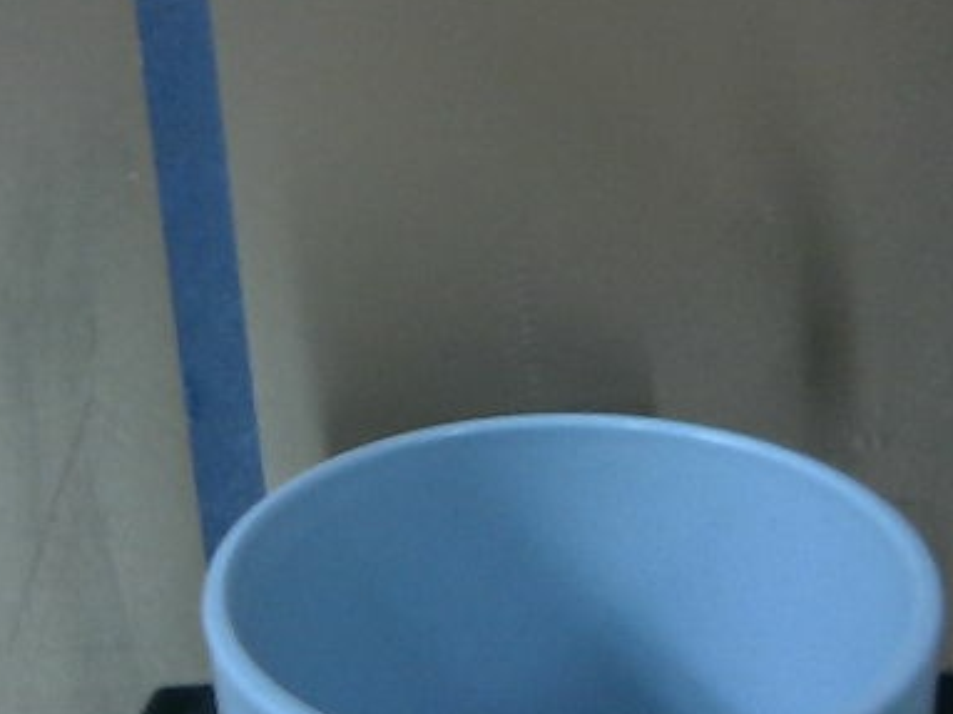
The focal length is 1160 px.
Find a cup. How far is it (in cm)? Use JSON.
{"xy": [523, 645], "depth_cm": 16.5}
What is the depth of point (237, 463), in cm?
16.8
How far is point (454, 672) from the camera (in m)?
0.163
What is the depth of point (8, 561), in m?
0.171
